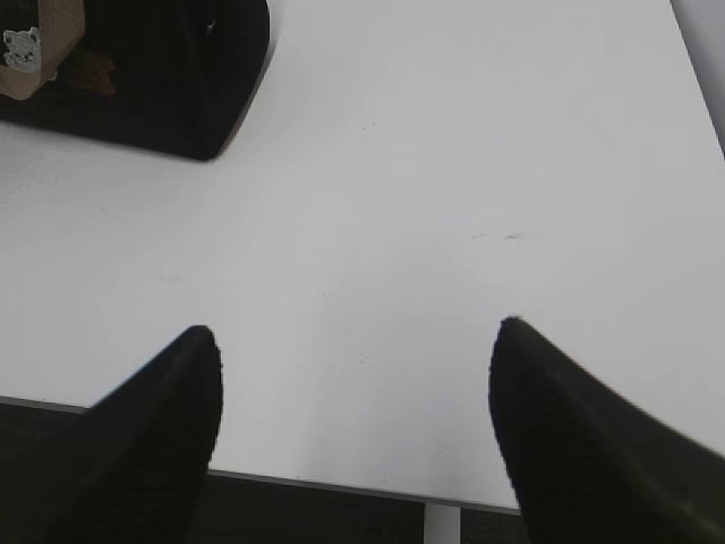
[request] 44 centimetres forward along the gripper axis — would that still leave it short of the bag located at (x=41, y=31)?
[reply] No
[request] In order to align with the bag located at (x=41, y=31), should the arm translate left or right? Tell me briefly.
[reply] My answer: left.
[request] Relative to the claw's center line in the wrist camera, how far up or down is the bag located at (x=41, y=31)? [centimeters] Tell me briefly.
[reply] About 5 centimetres up.
